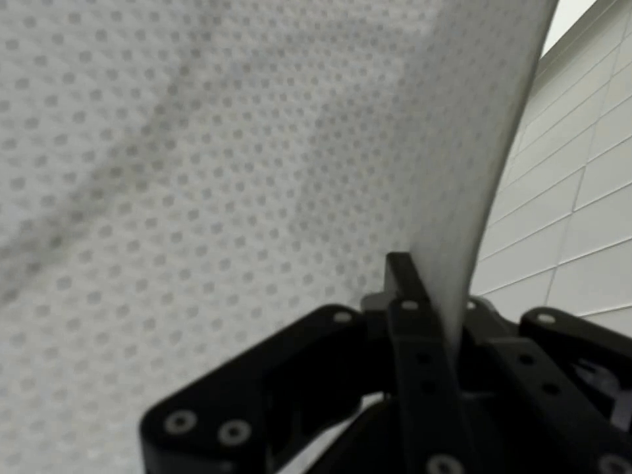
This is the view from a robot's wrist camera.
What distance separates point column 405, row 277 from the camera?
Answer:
14.6cm
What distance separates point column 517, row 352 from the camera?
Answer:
10.0cm
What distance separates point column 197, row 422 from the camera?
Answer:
8.6cm
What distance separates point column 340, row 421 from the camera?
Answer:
11.9cm
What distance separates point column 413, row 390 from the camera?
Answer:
8.8cm
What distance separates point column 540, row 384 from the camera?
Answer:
9.0cm
